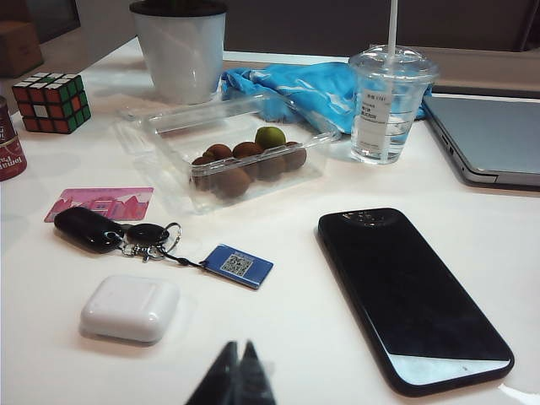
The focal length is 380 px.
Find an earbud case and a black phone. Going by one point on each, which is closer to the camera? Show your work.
Earbud case: pixel (131, 307), depth ≈ 24.0 cm
Black phone: pixel (413, 299), depth ≈ 26.7 cm
Compare the depths: 24.0 < 26.7
Answer: earbud case
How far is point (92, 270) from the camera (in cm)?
29.1
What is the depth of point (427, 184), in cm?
41.3
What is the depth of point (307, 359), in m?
0.236
